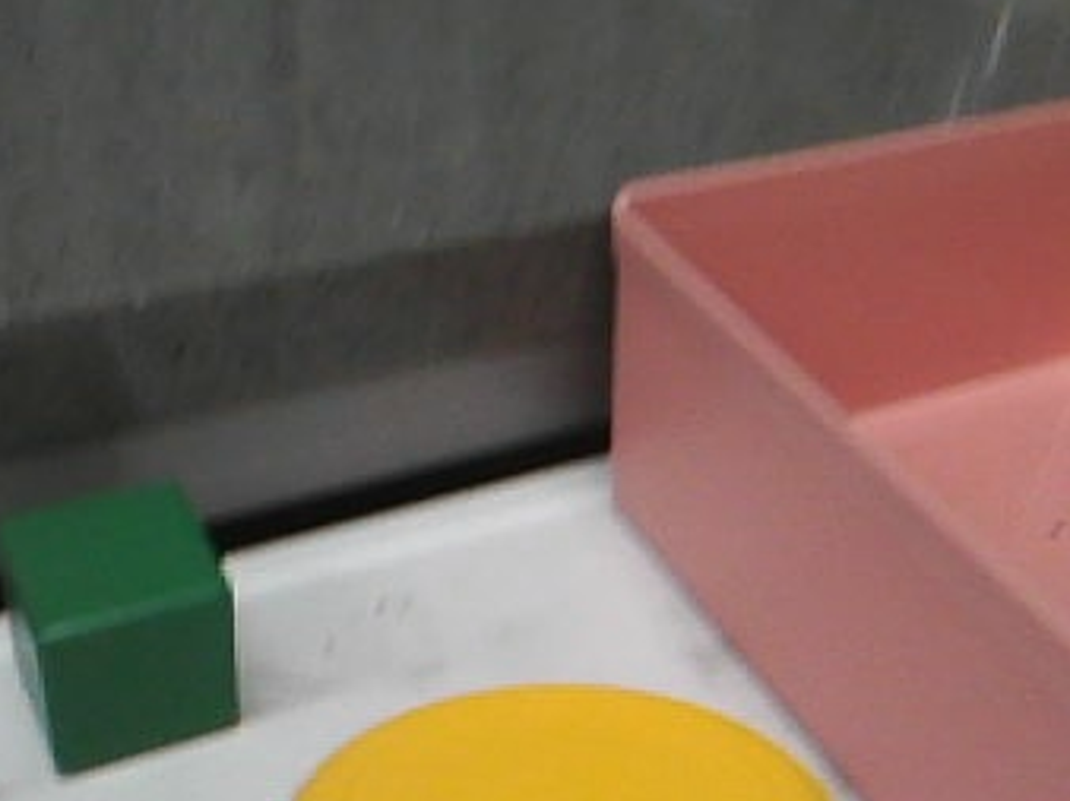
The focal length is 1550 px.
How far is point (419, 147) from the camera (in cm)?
48.1
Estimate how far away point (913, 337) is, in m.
0.54
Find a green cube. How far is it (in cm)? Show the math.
Position in the image: (115, 587)
Edge pixels: (86, 498), (157, 745)
Size in pixels = sqrt((157 - 86)^2 + (745 - 498)^2) = 257 px
Physical size: about 6.7 cm
Depth = focal length * physical size / size in pixels = 1550 * 6.7 / 257 = 40.4 cm
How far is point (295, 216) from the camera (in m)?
0.44
